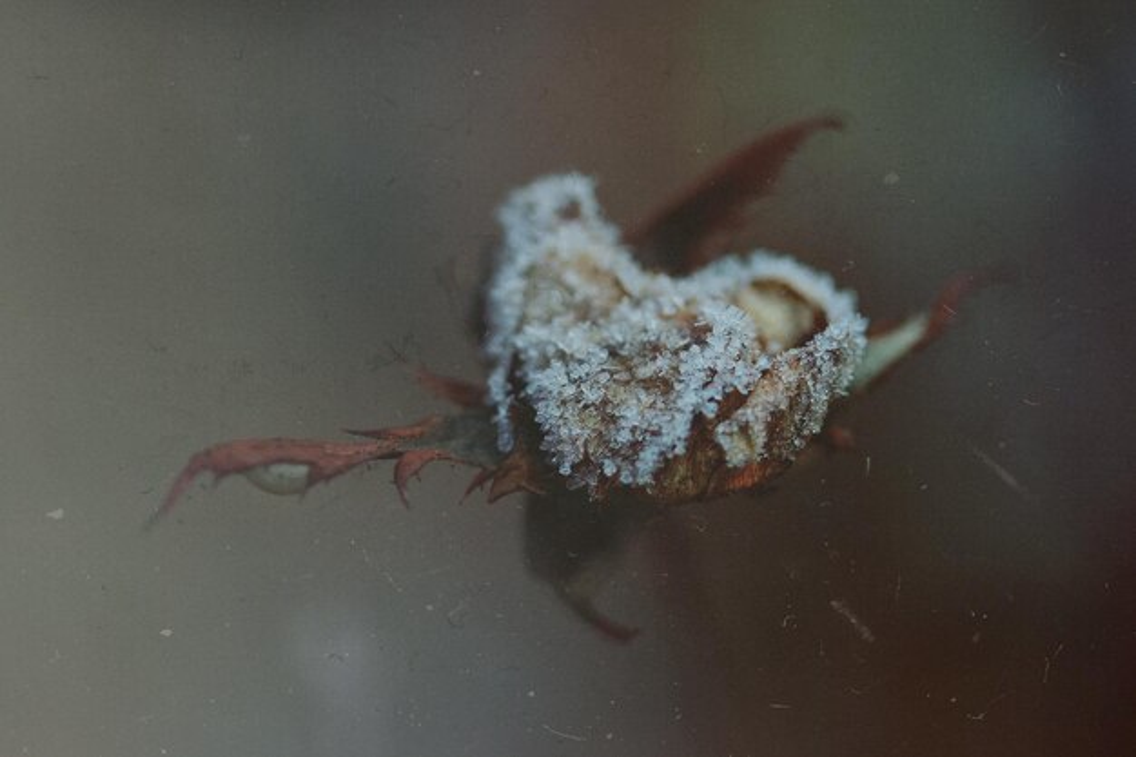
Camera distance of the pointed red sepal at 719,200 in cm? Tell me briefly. I'd estimate 7.0 centimeters.
